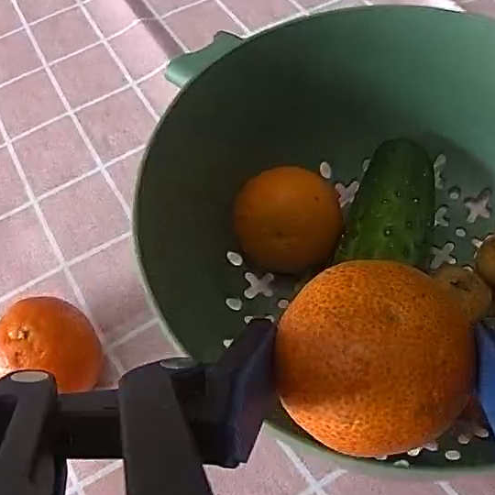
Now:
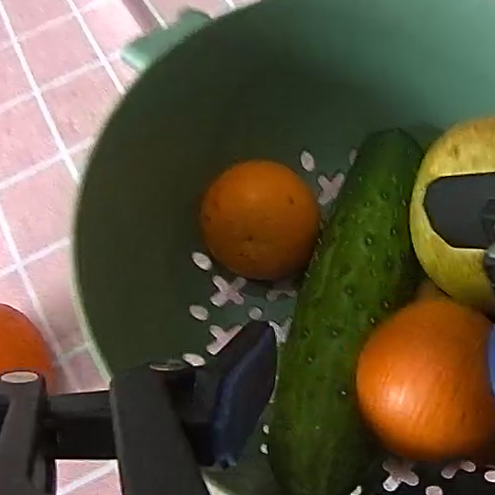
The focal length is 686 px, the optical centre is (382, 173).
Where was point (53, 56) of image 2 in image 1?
[85, 80]
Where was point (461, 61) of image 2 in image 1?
[463, 76]
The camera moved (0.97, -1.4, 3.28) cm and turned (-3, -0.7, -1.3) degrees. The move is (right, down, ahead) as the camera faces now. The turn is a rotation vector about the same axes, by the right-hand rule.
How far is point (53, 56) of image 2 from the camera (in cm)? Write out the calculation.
Match in image 1: (85, 80)
Lens distortion: too large to triangulate
Depth ≈ 32.7 cm
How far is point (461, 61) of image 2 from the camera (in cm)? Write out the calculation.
Match in image 1: (463, 76)
Lens distortion: small
With the camera's turn undone = (463, 76) rotated by (3, 0.7, 1.3) degrees = (475, 41)
Parallax in y = 41 - 61 = -20 px
Pixels from centre = 41 - 173 = -132 px
Depth = (focal length × move down - pixels from centre × move ahead) / parallax = (686 × (-1.4) - (-132) × 3.28) / (-20) = (-960.4 - (-432.96)) / (-20) = -527.44 / (-20) = 26.4 cm
